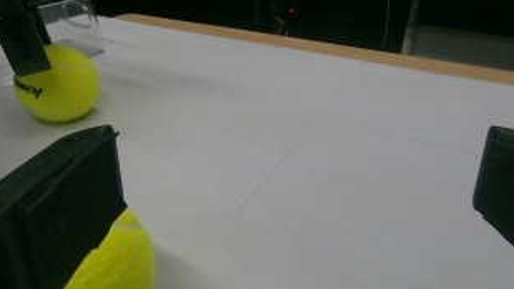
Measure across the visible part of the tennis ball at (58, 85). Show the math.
Real span: about 6.6 cm
Edge pixels: (32, 114), (87, 56)
Apparent span = sqrt((87 - 32)^2 + (114 - 56)^2) = 80 px
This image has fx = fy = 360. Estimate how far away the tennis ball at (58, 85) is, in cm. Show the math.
Depth = focal length * real span / apparent span = 360 * 6.6 / 80 = 29.7 cm
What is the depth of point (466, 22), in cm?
143.3
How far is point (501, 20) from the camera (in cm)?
137.1
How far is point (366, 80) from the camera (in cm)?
39.6
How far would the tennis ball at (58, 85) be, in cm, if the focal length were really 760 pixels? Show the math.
Depth = focal length * real span / apparent span = 760 * 6.6 / 80 = 62.7 cm
